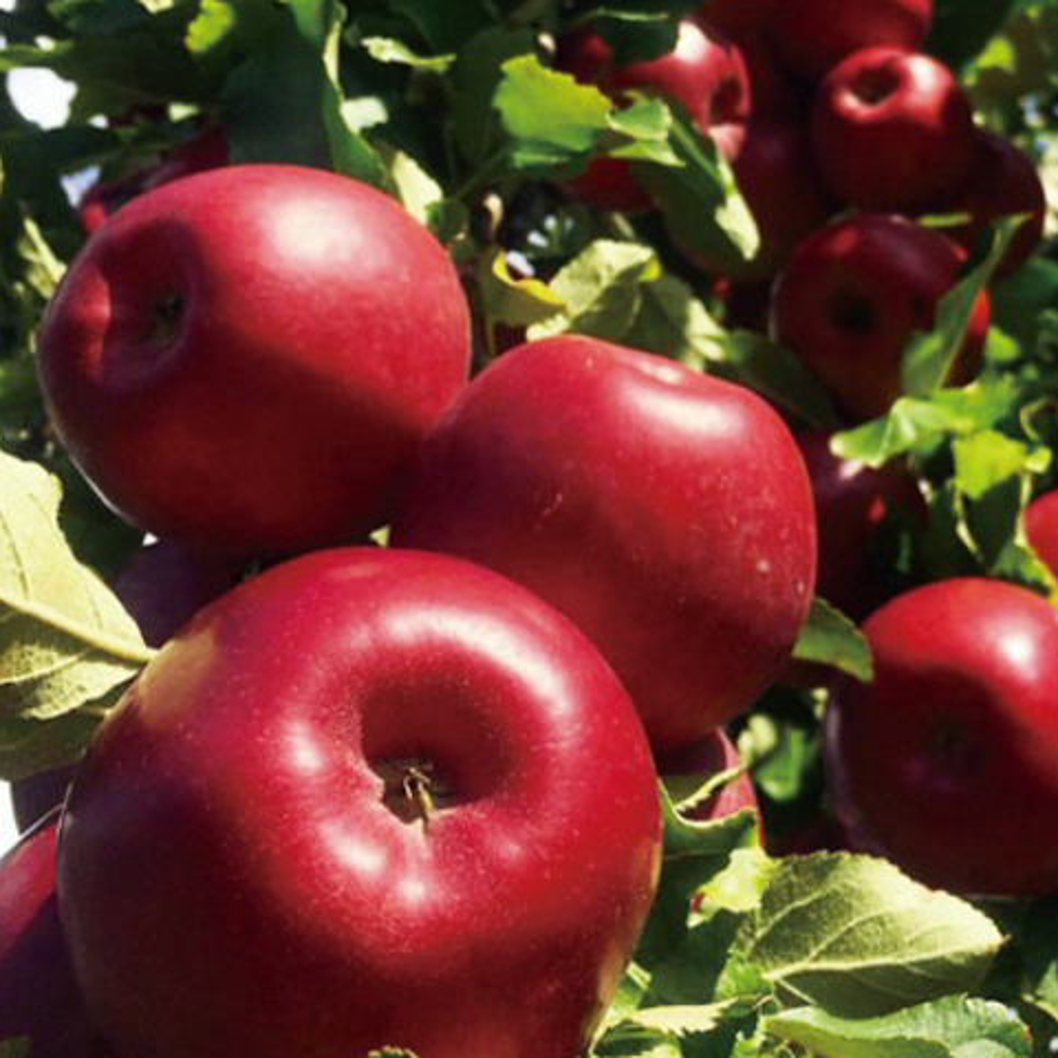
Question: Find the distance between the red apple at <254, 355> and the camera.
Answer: 0.513m.

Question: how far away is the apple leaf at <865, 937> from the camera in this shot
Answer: 0.554m.

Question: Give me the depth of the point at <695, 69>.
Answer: 0.711m.

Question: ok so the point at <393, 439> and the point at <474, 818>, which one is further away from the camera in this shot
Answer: The point at <393, 439>.

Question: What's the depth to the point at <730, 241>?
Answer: 0.692m.

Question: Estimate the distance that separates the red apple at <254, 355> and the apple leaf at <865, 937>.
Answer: 0.170m.

